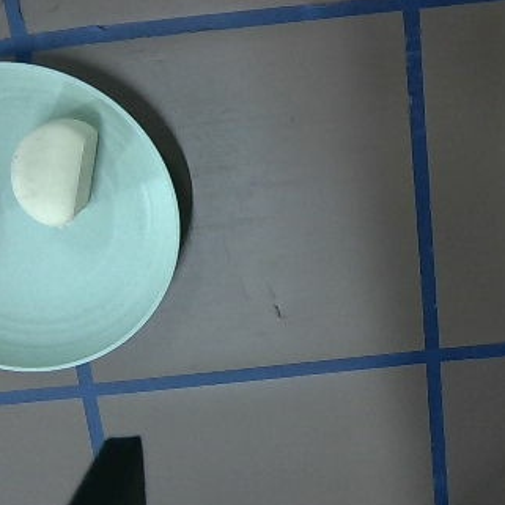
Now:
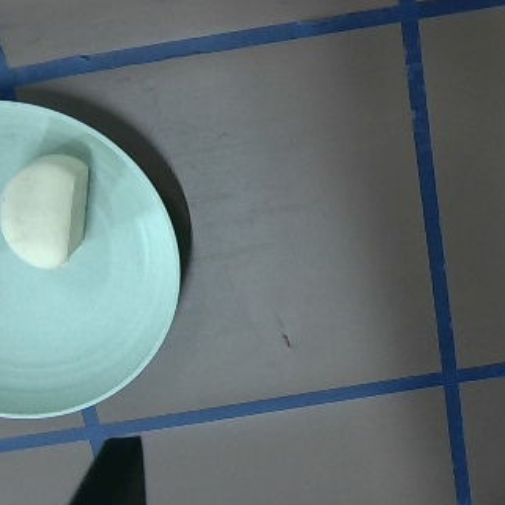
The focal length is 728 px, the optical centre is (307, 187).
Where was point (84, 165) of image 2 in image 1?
[93, 130]
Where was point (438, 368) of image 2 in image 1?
[421, 346]
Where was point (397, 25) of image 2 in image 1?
[399, 14]
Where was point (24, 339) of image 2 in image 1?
[26, 295]
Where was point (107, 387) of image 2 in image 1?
[103, 346]
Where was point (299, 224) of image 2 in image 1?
[296, 199]
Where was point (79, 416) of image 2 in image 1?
[74, 372]
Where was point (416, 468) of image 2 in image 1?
[395, 442]
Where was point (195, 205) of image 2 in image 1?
[198, 175]
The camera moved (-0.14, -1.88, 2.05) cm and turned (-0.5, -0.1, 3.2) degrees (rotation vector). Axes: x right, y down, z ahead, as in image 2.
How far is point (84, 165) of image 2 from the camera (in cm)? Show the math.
Match in image 1: (93, 130)
Lens distortion: small
Corrected for the turn = (93, 130) rotated by (0.5, 0.1, -3.2) degrees = (91, 136)
Disparity in y = 136 - 165 = -29 px
Pixels from centre = 136 - 187 = -51 px
Depth = (focal length * move down - pixels from centre * move ahead) / disparity = (728 * (-1.88) - (-51) * 2.05) / (-29) = (-1368.64 - (-104.55)) / (-29) = -1264.09 / (-29) = 43.6 cm
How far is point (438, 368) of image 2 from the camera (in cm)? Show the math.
Match in image 1: (421, 346)
Lens distortion: small
Corrected for the turn = (421, 346) rotated by (0.5, 0.1, -3.2) degrees = (431, 333)
Disparity in y = 333 - 368 = -35 px
Pixels from centre = 333 - 187 = 146 px
Depth = (focal length * move down - pixels from centre * move ahead) / disparity = (728 * (-1.88) - 146 * 2.05) / (-35) = (-1368.64 - 299.3) / (-35) = -1667.94 / (-35) = 47.7 cm
